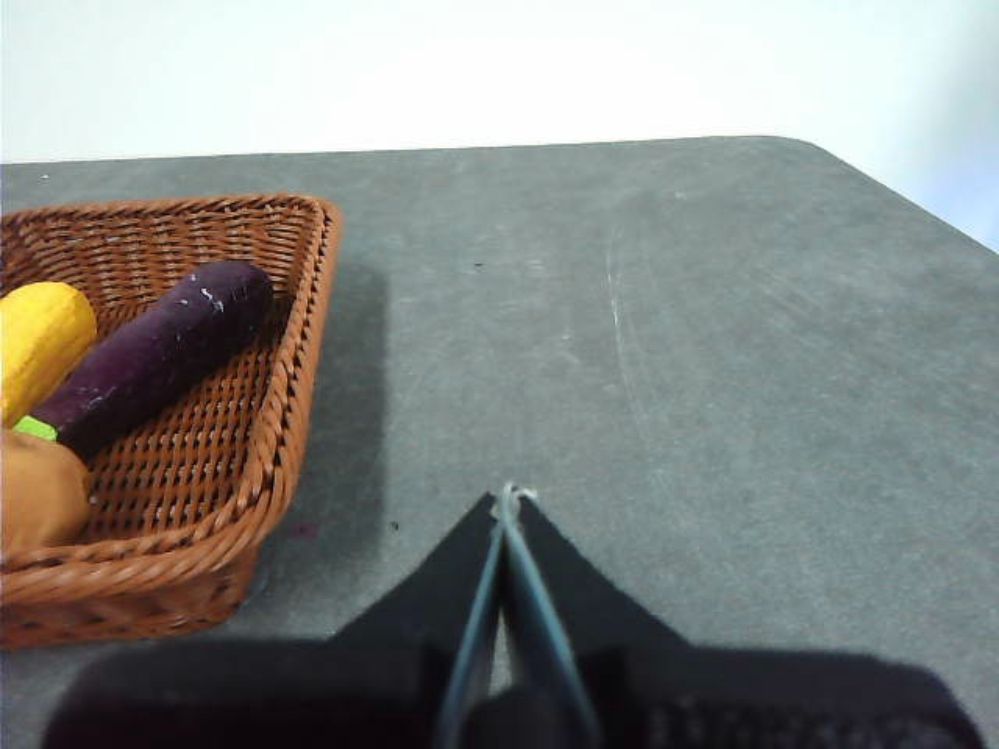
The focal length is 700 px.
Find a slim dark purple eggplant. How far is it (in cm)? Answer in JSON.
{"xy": [213, 312], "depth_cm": 33.6}
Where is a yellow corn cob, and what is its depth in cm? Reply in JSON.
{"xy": [47, 319], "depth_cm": 32.7}
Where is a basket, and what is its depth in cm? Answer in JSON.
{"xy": [192, 490], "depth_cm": 28.7}
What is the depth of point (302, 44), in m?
0.649
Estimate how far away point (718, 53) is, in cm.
69.5
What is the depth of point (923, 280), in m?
0.477
